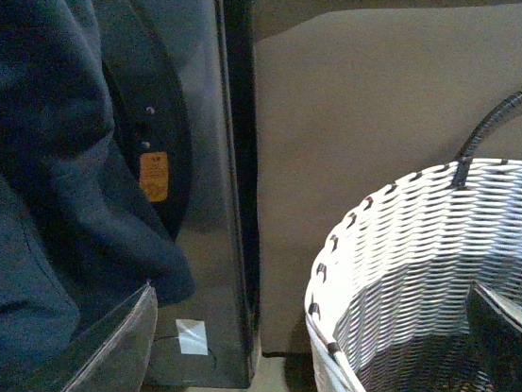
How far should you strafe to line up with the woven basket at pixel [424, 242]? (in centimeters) 15.5 centimeters to the right.
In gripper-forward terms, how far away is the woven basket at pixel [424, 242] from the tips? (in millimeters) 256 millimeters.
